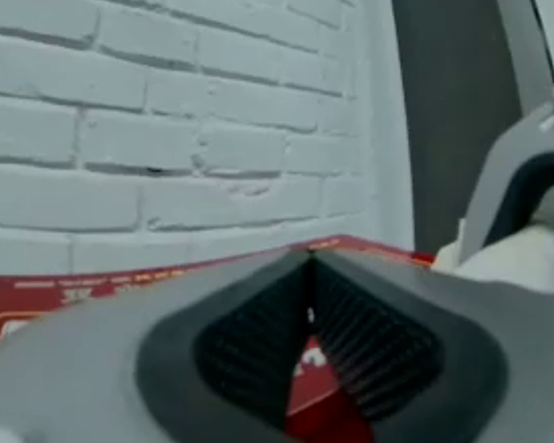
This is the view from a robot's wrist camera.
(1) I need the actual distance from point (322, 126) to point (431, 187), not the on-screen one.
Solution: 21.0 cm
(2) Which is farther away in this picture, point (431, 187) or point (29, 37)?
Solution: point (431, 187)
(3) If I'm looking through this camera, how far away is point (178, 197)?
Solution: 34.1 cm
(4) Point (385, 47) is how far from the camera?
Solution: 46.4 cm
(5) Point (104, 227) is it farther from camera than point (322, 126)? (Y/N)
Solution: N
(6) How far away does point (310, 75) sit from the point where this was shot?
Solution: 41.4 cm
